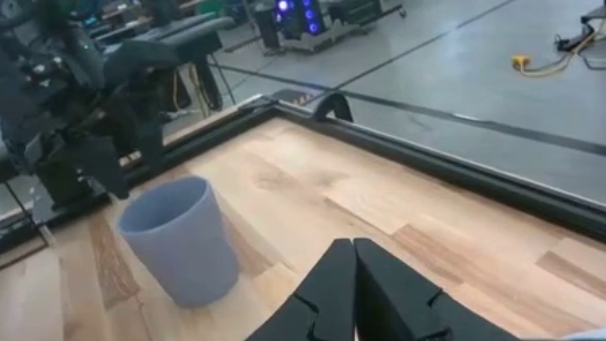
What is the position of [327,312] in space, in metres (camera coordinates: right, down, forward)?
(0.004, 0.022, 0.067)

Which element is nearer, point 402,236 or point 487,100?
point 402,236

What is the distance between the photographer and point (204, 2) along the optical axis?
208.98 inches

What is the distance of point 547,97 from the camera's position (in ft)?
7.924

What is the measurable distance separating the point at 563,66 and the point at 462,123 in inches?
32.91

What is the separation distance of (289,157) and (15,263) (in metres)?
0.409

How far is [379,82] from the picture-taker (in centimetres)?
341.0

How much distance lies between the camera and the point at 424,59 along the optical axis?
11.663ft

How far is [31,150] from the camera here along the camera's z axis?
419 mm

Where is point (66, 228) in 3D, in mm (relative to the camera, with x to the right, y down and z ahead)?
(-354, 87, 654)

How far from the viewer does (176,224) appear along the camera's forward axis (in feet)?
1.176

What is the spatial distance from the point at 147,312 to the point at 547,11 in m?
4.159

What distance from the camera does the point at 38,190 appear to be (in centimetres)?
74.9

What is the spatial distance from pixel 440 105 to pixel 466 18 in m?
1.865

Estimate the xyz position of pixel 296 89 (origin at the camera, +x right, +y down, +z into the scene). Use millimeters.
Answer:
(-58, -712, 3875)

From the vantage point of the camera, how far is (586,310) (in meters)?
0.283

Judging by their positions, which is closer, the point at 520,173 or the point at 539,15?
the point at 520,173

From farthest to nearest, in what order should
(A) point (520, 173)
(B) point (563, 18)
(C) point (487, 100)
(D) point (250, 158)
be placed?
(B) point (563, 18) → (C) point (487, 100) → (A) point (520, 173) → (D) point (250, 158)

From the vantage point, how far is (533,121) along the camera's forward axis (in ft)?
7.333

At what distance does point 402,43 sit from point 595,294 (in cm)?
403.1

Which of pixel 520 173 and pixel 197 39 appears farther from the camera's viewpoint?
pixel 520 173

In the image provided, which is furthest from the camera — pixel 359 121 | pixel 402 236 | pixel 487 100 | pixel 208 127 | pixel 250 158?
pixel 359 121

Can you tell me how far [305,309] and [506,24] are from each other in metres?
4.169
